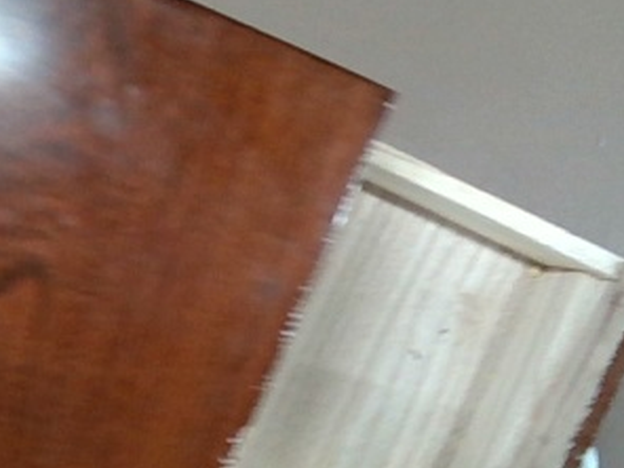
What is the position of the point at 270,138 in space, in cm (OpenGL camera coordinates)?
(-1.6, 3.6, -31.1)

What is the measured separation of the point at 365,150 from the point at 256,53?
0.055 metres

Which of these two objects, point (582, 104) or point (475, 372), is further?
point (582, 104)

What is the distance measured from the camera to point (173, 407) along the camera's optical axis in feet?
1.007

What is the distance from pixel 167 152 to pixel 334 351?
0.143 meters

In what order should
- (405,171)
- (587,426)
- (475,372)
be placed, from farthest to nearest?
1. (475,372)
2. (405,171)
3. (587,426)

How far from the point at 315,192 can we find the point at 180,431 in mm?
105

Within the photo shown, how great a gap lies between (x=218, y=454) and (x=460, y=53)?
0.328m

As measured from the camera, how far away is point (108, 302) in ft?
0.995

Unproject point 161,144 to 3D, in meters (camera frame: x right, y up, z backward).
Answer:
(-0.057, 0.034, -0.306)

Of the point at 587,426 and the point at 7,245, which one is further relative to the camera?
the point at 587,426

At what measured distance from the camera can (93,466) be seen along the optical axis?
0.303m

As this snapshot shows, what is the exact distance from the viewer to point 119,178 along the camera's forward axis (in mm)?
304

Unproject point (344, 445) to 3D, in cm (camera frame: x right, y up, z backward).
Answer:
(1.5, -10.4, -39.8)

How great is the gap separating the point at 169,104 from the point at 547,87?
0.315 meters

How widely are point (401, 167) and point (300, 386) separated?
0.375ft

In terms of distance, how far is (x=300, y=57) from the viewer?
1.027 feet

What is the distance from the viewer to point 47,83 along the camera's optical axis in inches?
11.82

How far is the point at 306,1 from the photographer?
526mm

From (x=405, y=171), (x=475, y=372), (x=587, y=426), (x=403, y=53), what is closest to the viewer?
(x=587, y=426)

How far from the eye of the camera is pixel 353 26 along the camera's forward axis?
53.0 centimetres

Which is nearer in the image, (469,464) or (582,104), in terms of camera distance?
(469,464)

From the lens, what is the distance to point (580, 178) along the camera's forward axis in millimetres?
549
